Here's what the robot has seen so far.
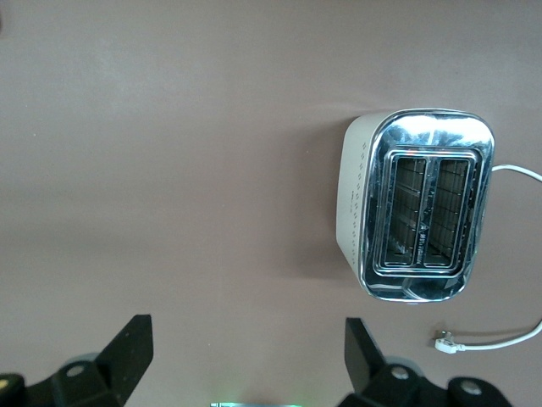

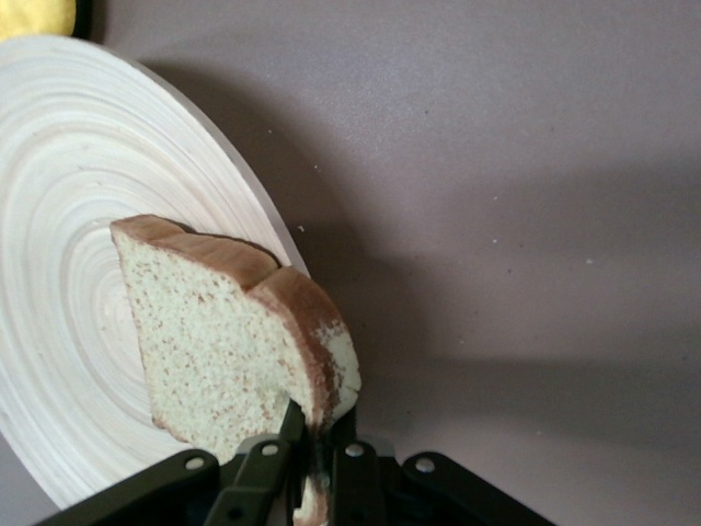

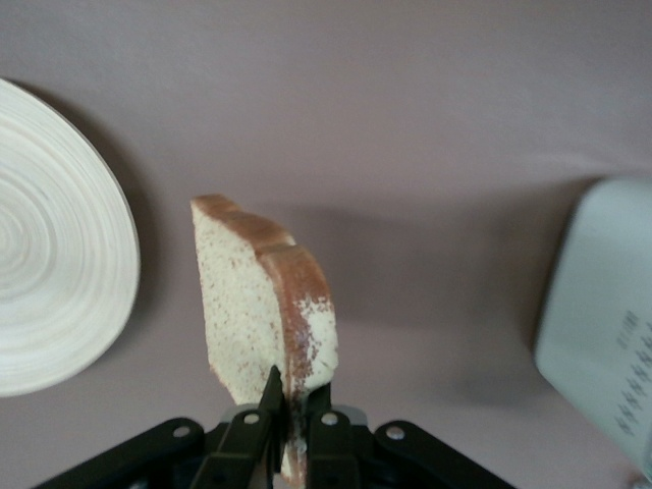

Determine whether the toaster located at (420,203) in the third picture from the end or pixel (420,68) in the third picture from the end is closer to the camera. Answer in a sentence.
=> Depth-wise, of the toaster located at (420,203) in the third picture from the end and pixel (420,68) in the third picture from the end, the nearer is the toaster located at (420,203) in the third picture from the end.
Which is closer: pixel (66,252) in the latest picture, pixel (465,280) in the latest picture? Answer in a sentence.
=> In the comparison between pixel (66,252) in the latest picture and pixel (465,280) in the latest picture, the closer to the camera is pixel (66,252) in the latest picture.
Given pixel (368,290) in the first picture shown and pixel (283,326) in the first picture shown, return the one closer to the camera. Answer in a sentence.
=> Comparing pixel (368,290) in the first picture shown and pixel (283,326) in the first picture shown, the smaller distance from the camera belongs to pixel (368,290) in the first picture shown.
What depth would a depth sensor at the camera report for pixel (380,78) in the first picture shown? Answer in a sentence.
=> The z-distance from the camera to pixel (380,78) in the first picture shown is 21 inches.
